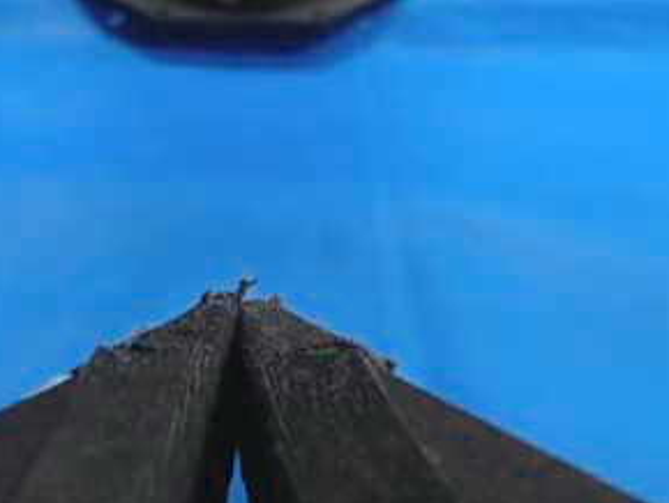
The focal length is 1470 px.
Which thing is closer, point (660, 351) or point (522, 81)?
point (660, 351)

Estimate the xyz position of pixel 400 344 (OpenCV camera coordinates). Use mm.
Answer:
(25, 36, 563)

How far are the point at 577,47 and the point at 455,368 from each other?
0.897 ft

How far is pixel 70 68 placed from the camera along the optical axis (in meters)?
0.728

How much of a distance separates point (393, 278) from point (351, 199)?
0.060m

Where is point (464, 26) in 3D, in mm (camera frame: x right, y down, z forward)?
(68, -117, 775)

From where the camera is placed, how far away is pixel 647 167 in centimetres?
68.1

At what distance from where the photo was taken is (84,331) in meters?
0.557

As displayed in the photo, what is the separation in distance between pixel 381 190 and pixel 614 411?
0.163 metres

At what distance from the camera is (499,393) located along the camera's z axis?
1.784 feet

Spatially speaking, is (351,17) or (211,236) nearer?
(211,236)

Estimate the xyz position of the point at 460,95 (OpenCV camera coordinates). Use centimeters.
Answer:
(6.1, -7.6, 72.6)

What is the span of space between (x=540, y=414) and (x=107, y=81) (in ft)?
0.975

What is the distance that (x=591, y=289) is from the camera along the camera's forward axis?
60.2 cm

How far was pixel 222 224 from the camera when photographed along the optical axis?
0.624 m

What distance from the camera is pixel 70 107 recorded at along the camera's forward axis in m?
0.698

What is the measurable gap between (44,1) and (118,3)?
4.6 centimetres

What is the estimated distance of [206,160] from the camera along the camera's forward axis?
0.665 meters

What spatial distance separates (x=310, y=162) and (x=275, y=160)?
0.62 inches

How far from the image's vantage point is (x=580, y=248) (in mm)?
625

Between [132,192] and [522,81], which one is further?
[522,81]
